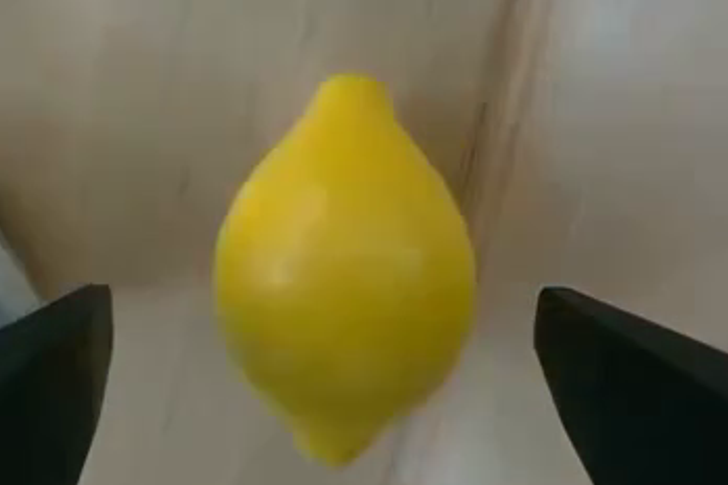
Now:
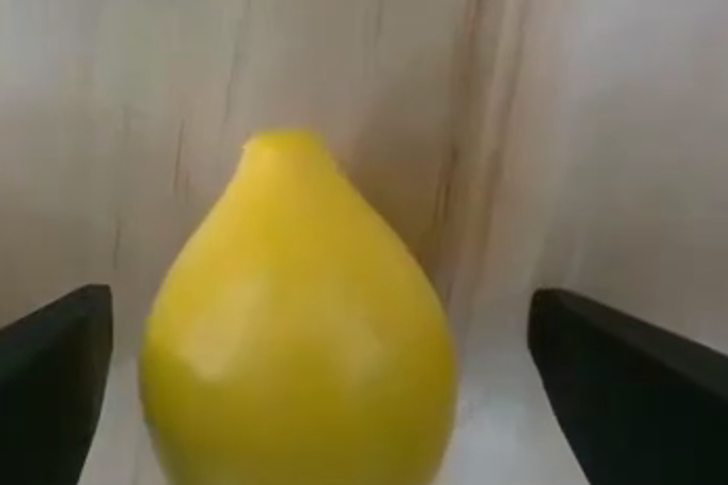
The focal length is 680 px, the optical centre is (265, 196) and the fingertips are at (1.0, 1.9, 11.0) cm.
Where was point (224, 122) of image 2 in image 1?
[292, 76]
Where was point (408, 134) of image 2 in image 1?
[447, 99]
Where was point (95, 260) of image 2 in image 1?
[164, 189]
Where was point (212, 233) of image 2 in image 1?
[283, 157]
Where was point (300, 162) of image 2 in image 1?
[365, 103]
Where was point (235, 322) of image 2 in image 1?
[297, 238]
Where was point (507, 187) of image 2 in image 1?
[522, 157]
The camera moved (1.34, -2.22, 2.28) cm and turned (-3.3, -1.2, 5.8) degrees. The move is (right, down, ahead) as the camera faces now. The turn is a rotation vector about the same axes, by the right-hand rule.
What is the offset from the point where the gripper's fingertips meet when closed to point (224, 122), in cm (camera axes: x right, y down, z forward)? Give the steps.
In image 1: (292, 76)
Lens distortion: small
Without the rotation = (292, 76) rotated by (3.3, 1.2, -5.8) degrees = (292, 32)
Shift in y = 32 - 122 = -90 px
Pixels from centre = 32 - 196 = -164 px
Depth = (focal length * move down - pixels from centre * move ahead) / shift = (680 * (-2.22) - (-164) * 2.28) / (-90) = (-1509.6 - (-373.92)) / (-90) = -1135.68 / (-90) = 12.6 cm
Right of the camera = (x - centre x) * depth / focal length = (224 - 265) * 12.6 / 680 = -0.8 cm
Down from the camera = (y - centre y) * depth / focal length = (122 - 196) * 12.6 / 680 = -1.4 cm
Offset = (right, down, depth) - fingertips = (-0.8, -1.4, 12.6) - (1.0, 1.9, 11.0) = (-1.8, -3.3, 1.6) cm
Is that point where the fingertips would close? no
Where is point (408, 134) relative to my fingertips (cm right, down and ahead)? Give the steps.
In image 1: (447, 99)
Lens distortion: small
Without the rotation = (447, 99) rotated by (3.3, 1.2, -5.8) degrees = (451, 39)
Shift in y = 39 - 134 = -95 px
Pixels from centre = 39 - 196 = -157 px
Depth = (focal length * move down - pixels from centre * move ahead) / shift = (680 * (-2.22) - (-157) * 2.28) / (-95) = (-1509.6 - (-357.96)) / (-95) = -1151.64 / (-95) = 12.1 cm
Right of the camera = (x - centre x) * depth / focal length = (408 - 265) * 12.1 / 680 = 2.5 cm
Down from the camera = (y - centre y) * depth / focal length = (134 - 196) * 12.1 / 680 = -1.1 cm
Offset = (right, down, depth) - fingertips = (2.5, -1.1, 12.1) - (1.0, 1.9, 11.0) = (1.5, -3.0, 1.1) cm
Is that point where the fingertips would close? no
